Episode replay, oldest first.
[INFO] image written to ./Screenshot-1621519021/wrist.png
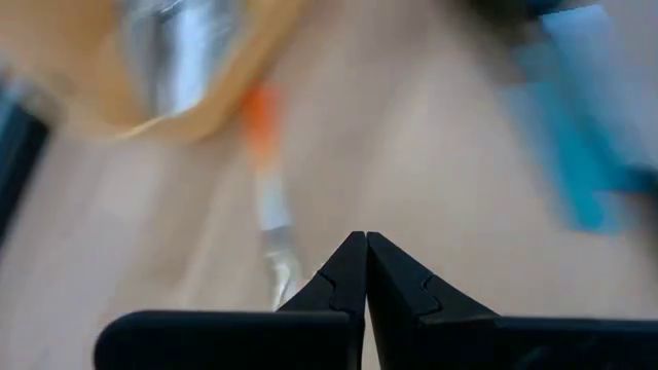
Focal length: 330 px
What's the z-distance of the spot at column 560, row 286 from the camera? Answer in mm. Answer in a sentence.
It's about 206 mm away.

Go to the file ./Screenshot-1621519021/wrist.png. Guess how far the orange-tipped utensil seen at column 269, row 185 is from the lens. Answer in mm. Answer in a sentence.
It's 233 mm away.

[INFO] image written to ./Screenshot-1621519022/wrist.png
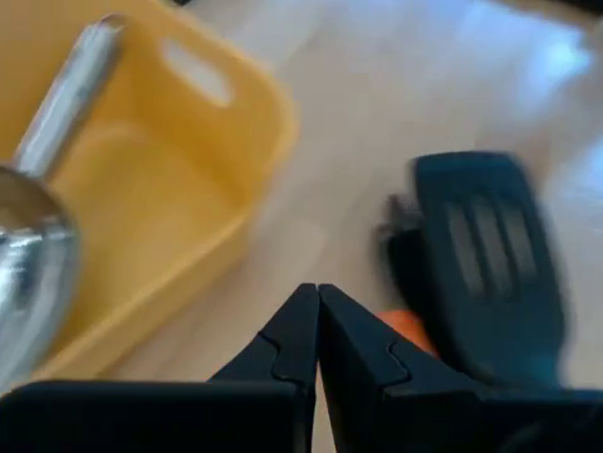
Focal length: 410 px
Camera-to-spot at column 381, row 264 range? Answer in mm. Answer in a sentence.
It's 214 mm away.

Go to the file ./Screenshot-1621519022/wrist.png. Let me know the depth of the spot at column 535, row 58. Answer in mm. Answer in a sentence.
It's 353 mm away.

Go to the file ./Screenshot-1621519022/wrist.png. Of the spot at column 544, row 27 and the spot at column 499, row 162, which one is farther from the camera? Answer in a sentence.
The spot at column 544, row 27 is more distant.

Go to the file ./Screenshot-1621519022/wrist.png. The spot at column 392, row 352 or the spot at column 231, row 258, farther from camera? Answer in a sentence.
That's the spot at column 231, row 258.

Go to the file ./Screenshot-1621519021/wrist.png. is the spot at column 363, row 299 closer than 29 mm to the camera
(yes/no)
no

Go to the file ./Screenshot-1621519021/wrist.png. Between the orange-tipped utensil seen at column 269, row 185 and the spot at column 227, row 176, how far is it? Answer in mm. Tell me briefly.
Around 32 mm.

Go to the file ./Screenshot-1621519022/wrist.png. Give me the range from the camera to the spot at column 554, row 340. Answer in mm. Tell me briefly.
Around 194 mm.

